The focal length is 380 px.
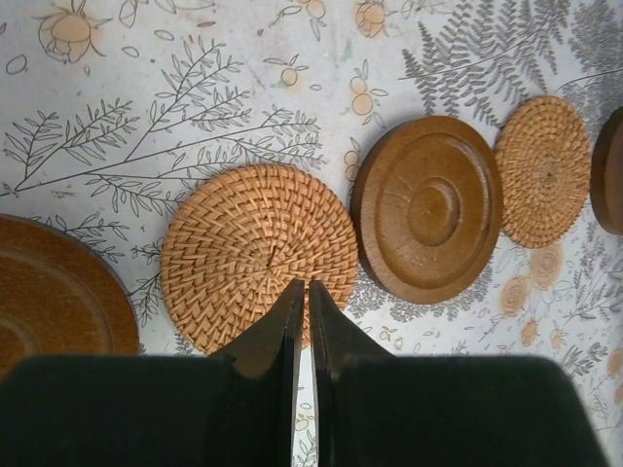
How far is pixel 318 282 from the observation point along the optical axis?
0.136 meters

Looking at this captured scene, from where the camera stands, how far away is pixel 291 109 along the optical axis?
18.4 centimetres

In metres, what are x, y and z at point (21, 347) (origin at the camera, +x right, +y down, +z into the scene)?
(-0.112, 0.042, 0.143)

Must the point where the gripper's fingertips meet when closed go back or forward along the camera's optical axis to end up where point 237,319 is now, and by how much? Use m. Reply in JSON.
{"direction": "forward", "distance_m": 0.030}

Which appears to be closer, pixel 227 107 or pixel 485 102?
pixel 227 107

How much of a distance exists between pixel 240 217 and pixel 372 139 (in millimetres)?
85

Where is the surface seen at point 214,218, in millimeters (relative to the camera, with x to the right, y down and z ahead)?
(-44, -9, 169)

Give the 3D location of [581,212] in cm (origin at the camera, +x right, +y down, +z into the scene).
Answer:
(21.4, -2.1, 29.9)

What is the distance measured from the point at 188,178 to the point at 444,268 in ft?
0.510

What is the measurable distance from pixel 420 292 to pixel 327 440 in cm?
17.1

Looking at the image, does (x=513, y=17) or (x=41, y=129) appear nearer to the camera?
(x=41, y=129)

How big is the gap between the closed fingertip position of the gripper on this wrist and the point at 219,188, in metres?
0.059

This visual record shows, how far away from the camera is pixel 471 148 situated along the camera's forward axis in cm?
22.5

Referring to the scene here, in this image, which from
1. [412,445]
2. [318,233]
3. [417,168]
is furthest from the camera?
[417,168]

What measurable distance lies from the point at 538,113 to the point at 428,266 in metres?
0.136

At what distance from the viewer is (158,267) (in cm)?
16.7

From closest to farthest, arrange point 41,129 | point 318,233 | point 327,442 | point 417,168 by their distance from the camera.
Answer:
point 327,442 < point 41,129 < point 318,233 < point 417,168

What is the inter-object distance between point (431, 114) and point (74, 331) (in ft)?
0.691

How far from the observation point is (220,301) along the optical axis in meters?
0.175

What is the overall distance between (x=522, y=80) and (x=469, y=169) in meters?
0.082

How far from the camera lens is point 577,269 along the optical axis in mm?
308

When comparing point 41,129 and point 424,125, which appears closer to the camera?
point 41,129

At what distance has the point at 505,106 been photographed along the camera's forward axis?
0.248 metres

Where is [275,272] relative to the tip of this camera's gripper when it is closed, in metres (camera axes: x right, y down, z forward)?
(-0.015, -0.002, 0.036)

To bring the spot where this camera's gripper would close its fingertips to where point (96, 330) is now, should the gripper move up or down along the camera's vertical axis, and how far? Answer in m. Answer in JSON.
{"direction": "down", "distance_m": 0.018}

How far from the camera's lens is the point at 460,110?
231mm

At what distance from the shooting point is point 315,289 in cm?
12.6
